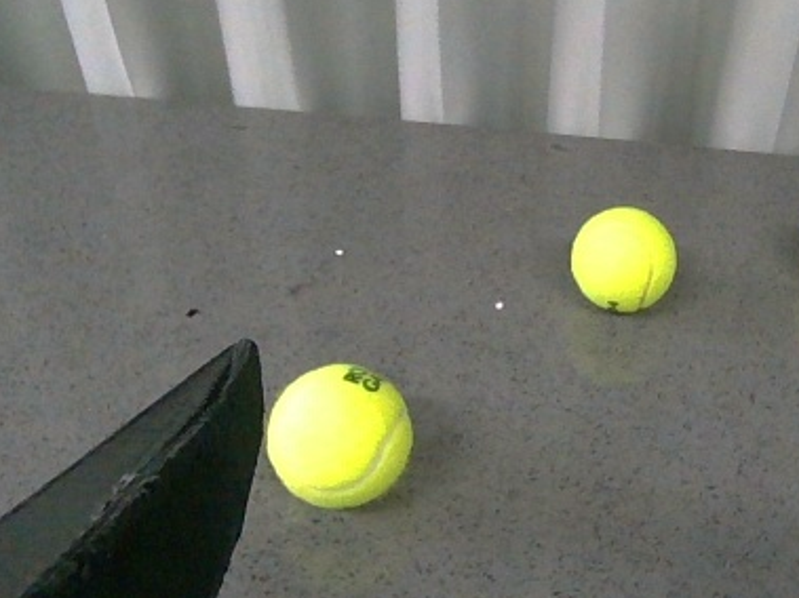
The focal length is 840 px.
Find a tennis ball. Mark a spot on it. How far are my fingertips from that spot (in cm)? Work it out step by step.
Where the fingertips would meet: pixel (595, 378), depth ~ 10.2 cm
Tennis ball: pixel (338, 434), depth ~ 38.0 cm
Forward = object depth - fingertip depth = 38.0 - 10.2 = 27.8 cm
Right of the fingertips ~ -9.2 cm
Down from the fingertips ~ 8.4 cm
Distance = sqrt(forward**2 + right**2 + down**2) = sqrt(27.8**2 + (-9.2)**2 + 8.4**2) = 30.5 cm
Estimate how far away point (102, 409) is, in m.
0.451
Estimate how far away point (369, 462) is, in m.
0.387
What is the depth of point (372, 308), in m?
0.538
